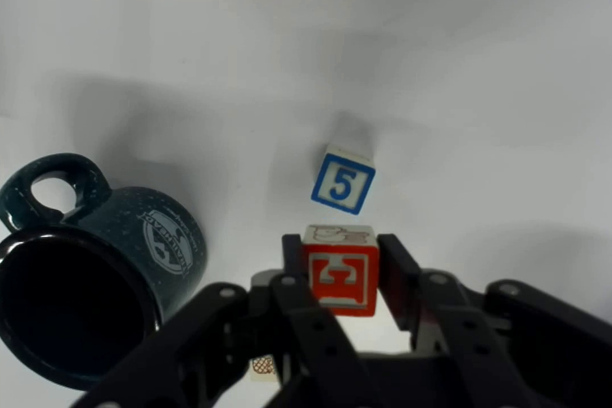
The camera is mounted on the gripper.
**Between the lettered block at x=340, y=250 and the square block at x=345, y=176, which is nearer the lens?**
The lettered block.

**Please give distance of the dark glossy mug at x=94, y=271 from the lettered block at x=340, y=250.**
Approx. 5.6 inches.

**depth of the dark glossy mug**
Approx. 9.0 inches.

